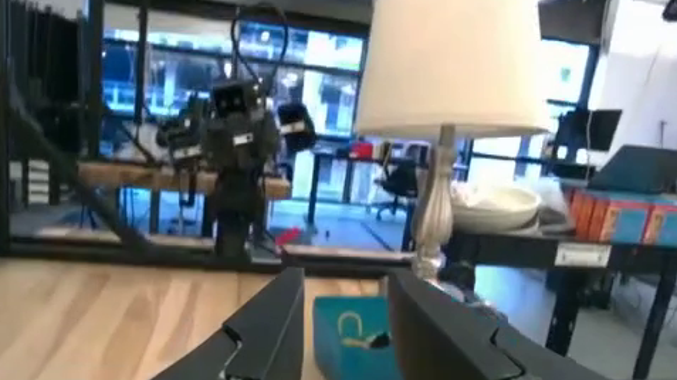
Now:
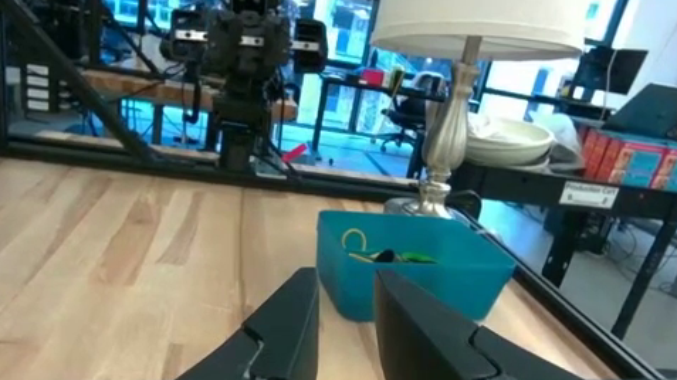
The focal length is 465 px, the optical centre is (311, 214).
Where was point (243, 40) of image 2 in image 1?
[234, 140]
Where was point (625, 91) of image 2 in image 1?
[606, 148]
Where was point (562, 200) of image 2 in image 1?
[557, 262]
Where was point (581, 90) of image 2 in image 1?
[564, 149]
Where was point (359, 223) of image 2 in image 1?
[354, 307]
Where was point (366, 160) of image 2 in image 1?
[363, 230]
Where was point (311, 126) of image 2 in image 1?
[306, 200]
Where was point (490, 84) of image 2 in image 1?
[477, 148]
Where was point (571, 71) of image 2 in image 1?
[552, 133]
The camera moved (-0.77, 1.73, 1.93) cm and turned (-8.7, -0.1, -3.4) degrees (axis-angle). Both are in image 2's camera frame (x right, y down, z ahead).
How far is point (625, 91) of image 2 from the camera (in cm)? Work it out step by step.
In image 1: (606, 148)
Lens distortion: small
Corrected for the turn = (606, 148) rotated by (8.7, 0.1, 3.4) degrees = (622, 92)
Shift in x = 622 - 625 = -3 px, too small to triangulate
Depth by eye ~ 350.2 cm
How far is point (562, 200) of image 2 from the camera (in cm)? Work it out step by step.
In image 1: (557, 262)
Lens distortion: small
Corrected for the turn = (557, 262) rotated by (8.7, 0.1, 3.4) degrees = (555, 206)
Shift in x = 555 - 562 = -7 px, too small to triangulate
Depth by eye ~ 137.0 cm
